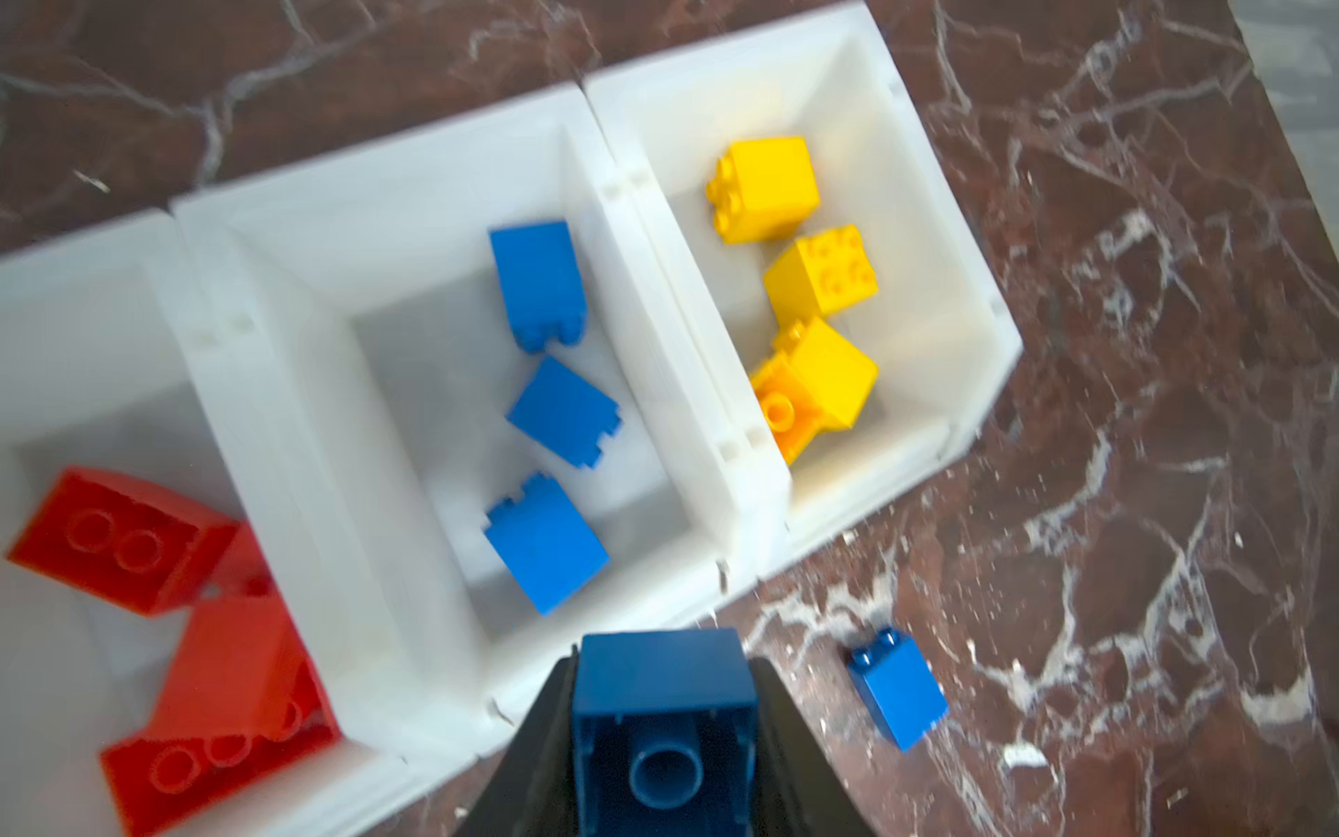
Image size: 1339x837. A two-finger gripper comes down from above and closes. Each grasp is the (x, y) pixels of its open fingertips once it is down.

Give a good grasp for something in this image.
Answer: [[847, 715], [927, 644]]

